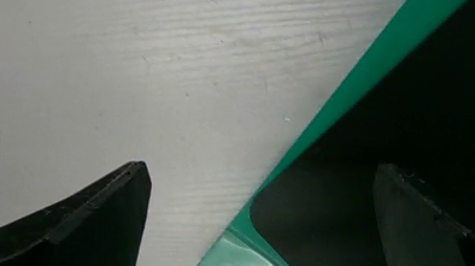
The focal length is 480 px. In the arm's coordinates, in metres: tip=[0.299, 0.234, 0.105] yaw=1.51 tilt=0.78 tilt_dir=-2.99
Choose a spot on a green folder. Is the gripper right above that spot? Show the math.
Green folder: pixel (408, 49)
Going straight down, the gripper lands at: (299, 131)
Gap right in the image ≈ 0.052 m
Gap up in the image ≈ 0.040 m
Image right, in the arm's axes = (cos(yaw), sin(yaw)) = (cos(1.51), sin(1.51)) = (0.061, 0.998)
Image up, in the arm's axes = (-sin(yaw), cos(yaw)) = (-0.998, 0.061)
Move = gap right × image right + gap up × image up = 0.052 × (0.061, 0.998) + 0.040 × (-0.998, 0.061) = (-0.037, 0.054) m
Target = tip + move = (0.299, 0.234) + (-0.037, 0.054) = (0.262, 0.288) m
Length of the move = √((-0.037)² + 0.054²) = 0.065 m
Lined up (within 0.02 m)? 0.065 ≥ 0.02, so no
